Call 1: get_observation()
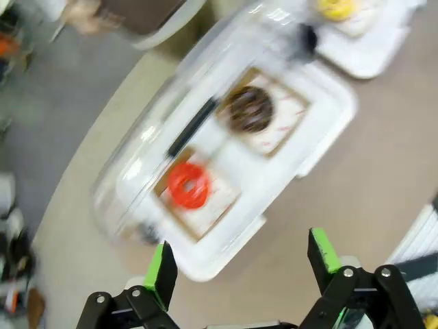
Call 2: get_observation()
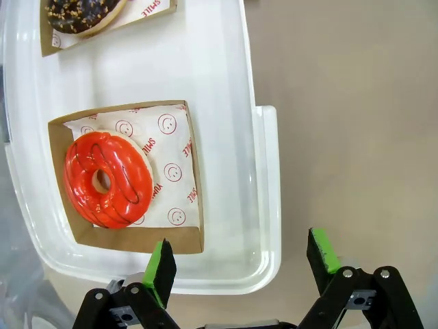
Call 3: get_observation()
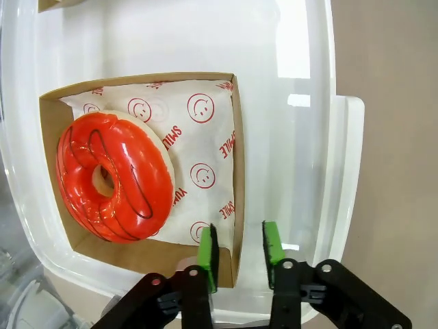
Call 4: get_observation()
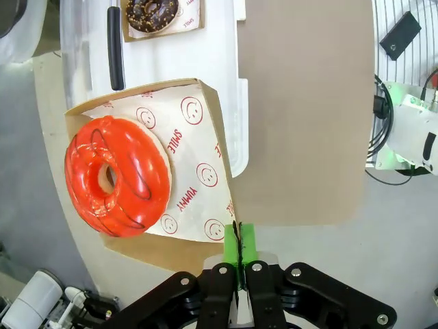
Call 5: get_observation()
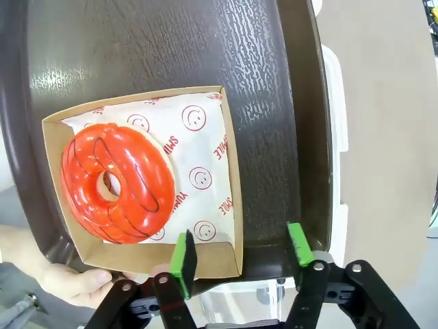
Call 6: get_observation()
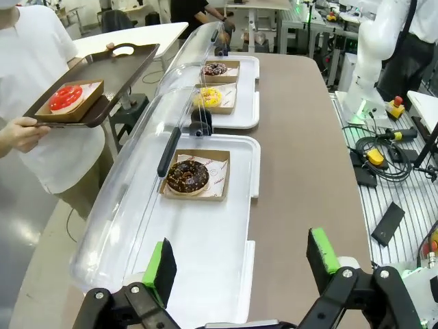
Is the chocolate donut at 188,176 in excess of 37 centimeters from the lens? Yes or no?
Yes

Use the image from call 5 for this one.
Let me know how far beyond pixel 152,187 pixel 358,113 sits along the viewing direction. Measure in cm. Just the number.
22.7

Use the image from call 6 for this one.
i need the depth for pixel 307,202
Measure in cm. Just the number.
51.5

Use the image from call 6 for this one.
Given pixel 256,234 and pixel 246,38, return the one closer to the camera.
pixel 256,234

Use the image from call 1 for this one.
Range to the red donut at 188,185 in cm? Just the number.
47.3

